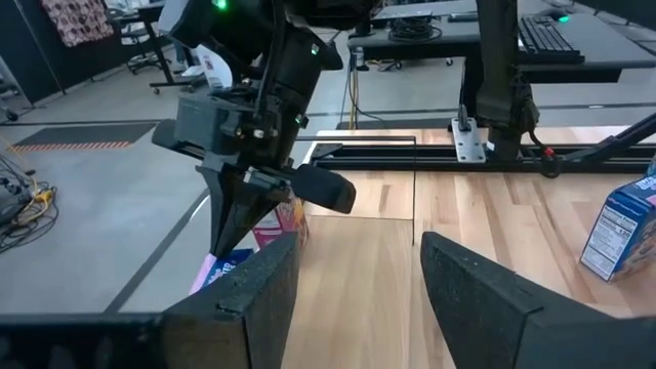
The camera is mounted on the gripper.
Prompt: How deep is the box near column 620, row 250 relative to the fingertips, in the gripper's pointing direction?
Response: 9.2 inches from the fingertips.

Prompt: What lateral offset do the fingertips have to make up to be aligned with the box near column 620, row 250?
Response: 12.7 inches right or so.

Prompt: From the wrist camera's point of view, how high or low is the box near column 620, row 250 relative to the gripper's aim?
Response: 5.6 inches down.

